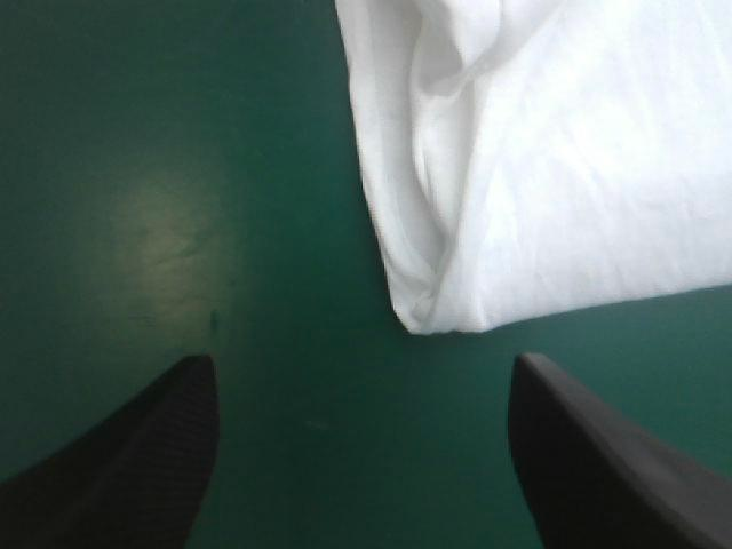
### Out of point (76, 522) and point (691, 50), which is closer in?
point (76, 522)

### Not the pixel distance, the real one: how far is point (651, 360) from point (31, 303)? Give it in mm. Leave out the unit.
210

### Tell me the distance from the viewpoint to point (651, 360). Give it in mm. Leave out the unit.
186

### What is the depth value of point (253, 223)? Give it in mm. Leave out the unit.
189

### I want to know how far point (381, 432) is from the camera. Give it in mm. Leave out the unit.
197

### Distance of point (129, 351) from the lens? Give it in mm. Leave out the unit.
199

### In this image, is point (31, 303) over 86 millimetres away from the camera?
yes

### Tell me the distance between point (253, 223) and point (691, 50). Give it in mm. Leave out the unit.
145

